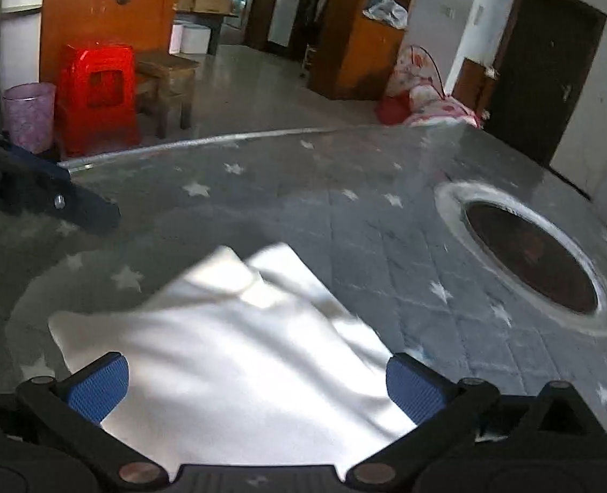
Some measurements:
- distance camera to the red stool at <99, 95>: 1538 millimetres
- less depth (the spot at <580, 330> vs the white cloth at <236, 345>): the white cloth at <236, 345>
- the red stool at <99, 95> to the spot at <168, 171> dist: 1533 millimetres
- line length the white cloth at <236, 345> to the spot at <5, 422>: 144 millimetres
- closest between the spot at <154, 7> and the spot at <107, 244>: the spot at <107, 244>
